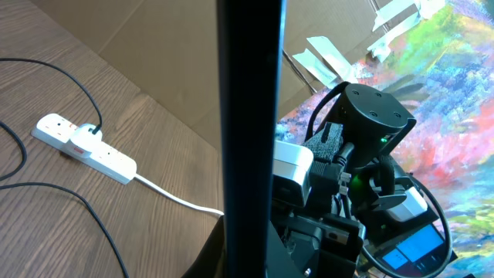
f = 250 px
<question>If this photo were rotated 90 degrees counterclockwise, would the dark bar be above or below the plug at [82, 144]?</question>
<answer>above</answer>
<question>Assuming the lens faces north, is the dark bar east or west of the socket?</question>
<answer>east</answer>
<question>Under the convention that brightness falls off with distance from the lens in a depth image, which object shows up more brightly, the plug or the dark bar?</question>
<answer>the dark bar</answer>
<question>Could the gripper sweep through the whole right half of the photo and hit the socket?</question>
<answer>no</answer>
